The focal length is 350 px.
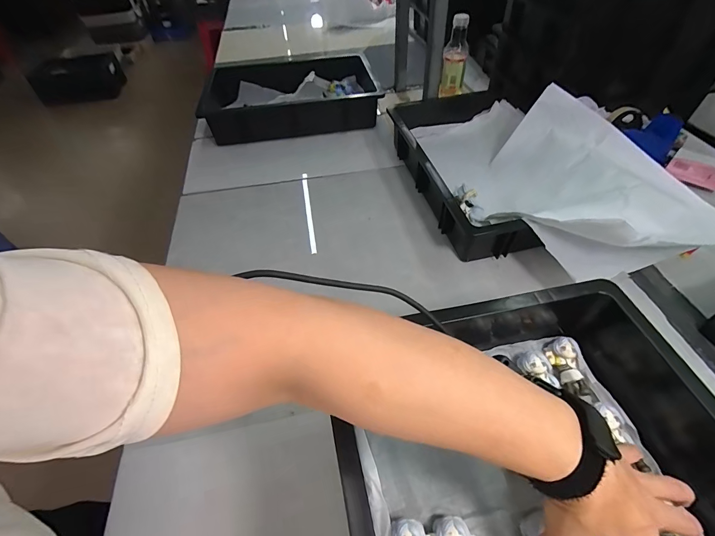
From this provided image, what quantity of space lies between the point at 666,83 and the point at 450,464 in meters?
0.968

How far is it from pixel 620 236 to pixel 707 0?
0.597 m

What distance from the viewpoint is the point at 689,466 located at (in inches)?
12.46

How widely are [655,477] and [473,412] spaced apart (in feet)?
0.672

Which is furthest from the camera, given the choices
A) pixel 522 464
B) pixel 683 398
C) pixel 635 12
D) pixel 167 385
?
pixel 635 12

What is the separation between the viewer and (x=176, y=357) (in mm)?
140

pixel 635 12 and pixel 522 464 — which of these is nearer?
pixel 522 464

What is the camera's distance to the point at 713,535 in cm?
28.5

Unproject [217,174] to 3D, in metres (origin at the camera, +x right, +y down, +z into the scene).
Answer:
(-0.314, -0.208, 0.780)

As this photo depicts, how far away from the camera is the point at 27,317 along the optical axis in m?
0.118

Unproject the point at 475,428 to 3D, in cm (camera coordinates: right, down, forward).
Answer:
(6.5, 8.8, 19.2)

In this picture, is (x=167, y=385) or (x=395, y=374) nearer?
(x=167, y=385)

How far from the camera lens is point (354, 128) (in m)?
0.926

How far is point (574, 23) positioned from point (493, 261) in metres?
0.488

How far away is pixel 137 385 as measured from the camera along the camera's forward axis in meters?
0.136

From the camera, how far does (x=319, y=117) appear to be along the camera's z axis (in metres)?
0.869

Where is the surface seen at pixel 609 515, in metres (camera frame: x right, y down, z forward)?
(0.164, 0.161, 0.227)

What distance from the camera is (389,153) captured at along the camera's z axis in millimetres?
895

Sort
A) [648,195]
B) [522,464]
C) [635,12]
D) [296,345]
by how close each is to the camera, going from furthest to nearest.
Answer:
1. [635,12]
2. [648,195]
3. [522,464]
4. [296,345]

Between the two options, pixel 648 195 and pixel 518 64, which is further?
pixel 518 64

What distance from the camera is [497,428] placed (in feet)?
0.640

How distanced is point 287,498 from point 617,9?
953 mm

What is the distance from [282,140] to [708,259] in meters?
0.902
